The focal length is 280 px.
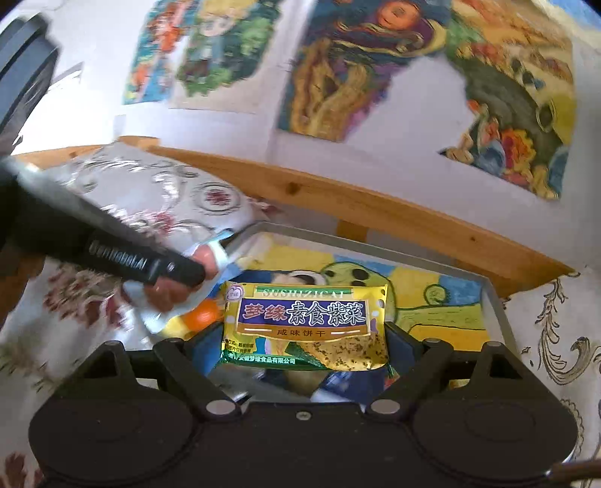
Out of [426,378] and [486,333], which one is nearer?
[426,378]

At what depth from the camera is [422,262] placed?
373mm

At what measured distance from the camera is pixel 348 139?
444 millimetres

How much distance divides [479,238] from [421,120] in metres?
0.21

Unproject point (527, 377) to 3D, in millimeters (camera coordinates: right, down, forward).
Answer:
(65, 34, 57)

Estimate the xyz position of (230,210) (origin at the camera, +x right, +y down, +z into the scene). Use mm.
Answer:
(-104, -70, 387)

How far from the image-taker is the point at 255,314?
0.13m

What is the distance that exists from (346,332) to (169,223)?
287mm

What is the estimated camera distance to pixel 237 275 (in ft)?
1.10

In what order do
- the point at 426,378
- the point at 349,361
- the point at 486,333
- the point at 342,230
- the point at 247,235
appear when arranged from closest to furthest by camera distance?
the point at 426,378, the point at 349,361, the point at 486,333, the point at 247,235, the point at 342,230

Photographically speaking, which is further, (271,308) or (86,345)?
(86,345)

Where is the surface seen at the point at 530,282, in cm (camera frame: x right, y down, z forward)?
(34.4, 3.5, 32.1)

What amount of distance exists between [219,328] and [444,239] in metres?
0.35

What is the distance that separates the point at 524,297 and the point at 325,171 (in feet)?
1.23

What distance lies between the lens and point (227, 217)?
37.8cm

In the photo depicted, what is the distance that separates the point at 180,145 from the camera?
1.878 ft

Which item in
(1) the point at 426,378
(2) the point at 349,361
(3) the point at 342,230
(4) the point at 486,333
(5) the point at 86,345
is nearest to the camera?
(1) the point at 426,378

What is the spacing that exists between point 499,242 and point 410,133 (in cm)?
22.2

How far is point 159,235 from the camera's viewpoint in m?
0.32

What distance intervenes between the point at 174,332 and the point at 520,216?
51.6 centimetres

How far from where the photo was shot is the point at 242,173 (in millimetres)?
455

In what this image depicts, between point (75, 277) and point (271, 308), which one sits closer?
point (271, 308)

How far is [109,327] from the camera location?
0.807ft
